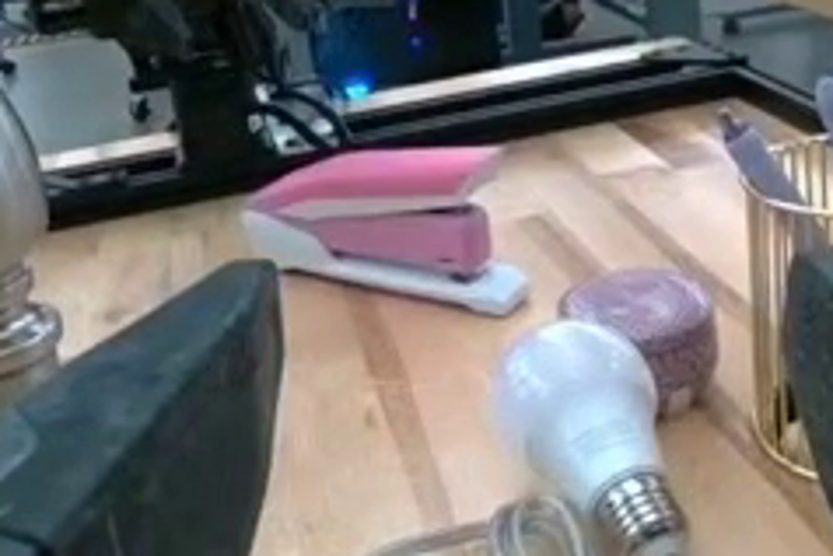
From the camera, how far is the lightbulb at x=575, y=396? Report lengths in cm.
38.1
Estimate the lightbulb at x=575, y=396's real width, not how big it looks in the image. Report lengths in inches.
1.8
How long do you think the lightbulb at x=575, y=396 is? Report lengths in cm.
8.2
